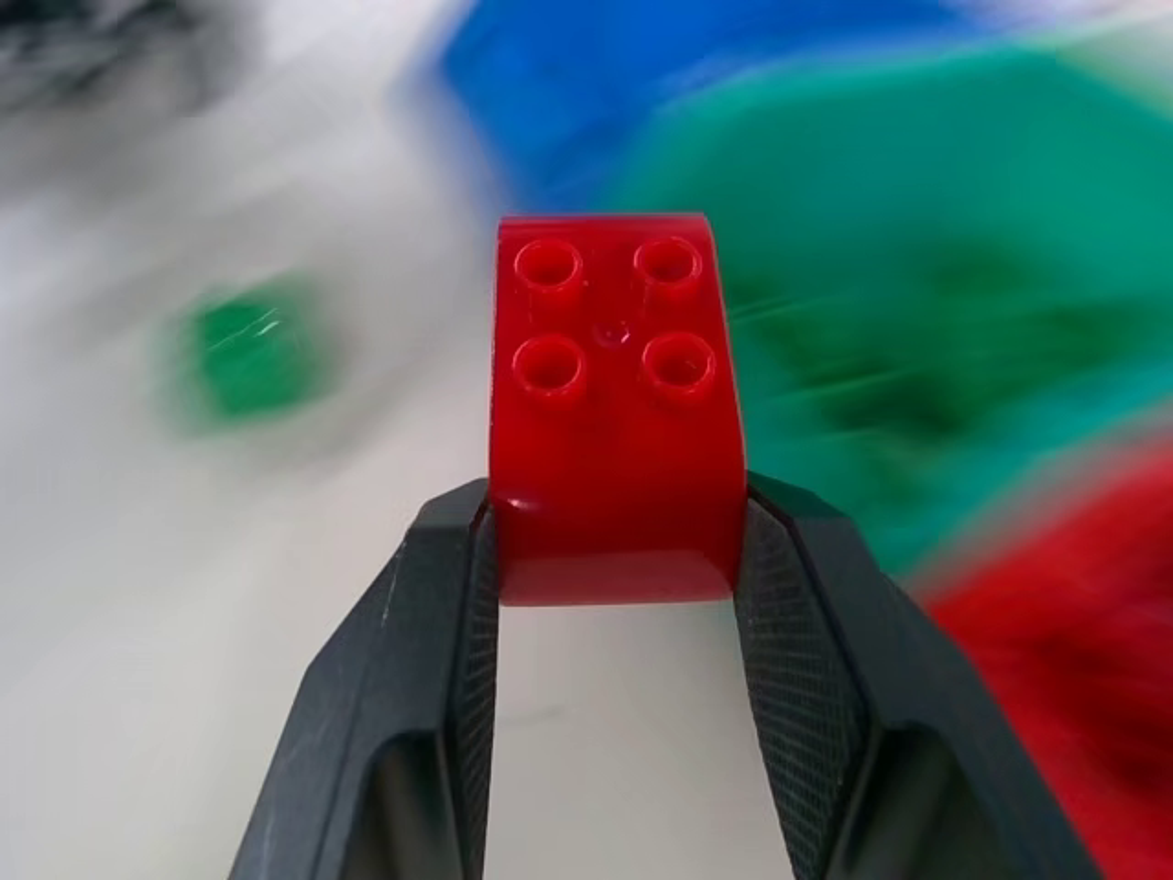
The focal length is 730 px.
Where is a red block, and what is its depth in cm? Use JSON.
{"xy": [616, 407], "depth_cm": 9.0}
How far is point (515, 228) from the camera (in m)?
0.105
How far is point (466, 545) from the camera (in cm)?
7.3
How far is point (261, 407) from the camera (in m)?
0.206
